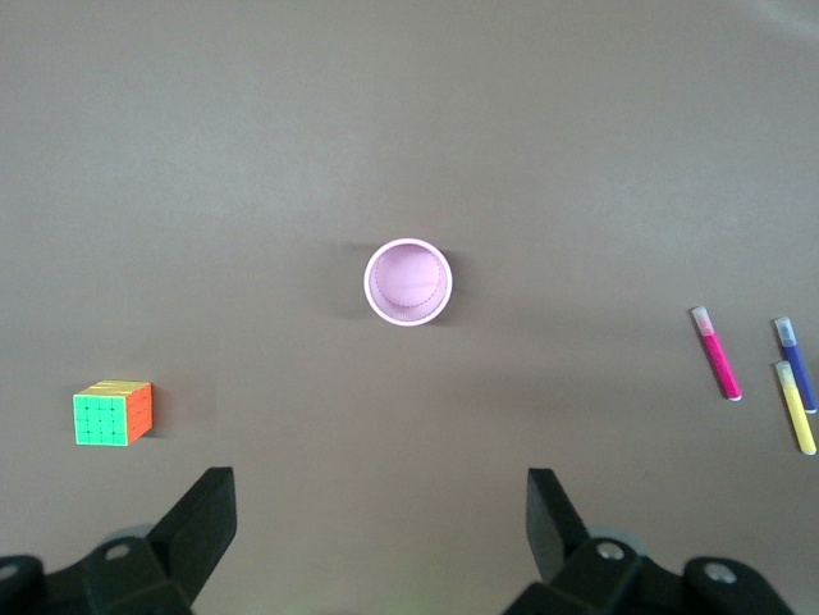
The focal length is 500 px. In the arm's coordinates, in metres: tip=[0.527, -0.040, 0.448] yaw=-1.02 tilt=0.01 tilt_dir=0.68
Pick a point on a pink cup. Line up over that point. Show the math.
Pink cup: at (407, 274)
Where the gripper would land: (405, 334)
Offset right in the picture ≈ 0.004 m
Offset up in the picture ≈ 0.073 m
Picture right, in the arm's axes = (cos(yaw), sin(yaw)) = (cos(-1.02), sin(-1.02)) = (0.523, -0.852)
Picture up, in the arm's axes = (-sin(yaw), cos(yaw)) = (0.852, 0.523)
Move = offset right × picture right + offset up × picture up = 0.004 × (0.523, -0.852) + 0.073 × (0.852, 0.523) = (0.064, 0.035) m
Target = tip + move = (0.527, -0.040) + (0.064, 0.035) = (0.591, -0.005) m
Length of the move = √(0.064² + 0.035²) = 0.073 m
Lined up to begin with (within 0.02 m)? 0.073 ≥ 0.02, so no
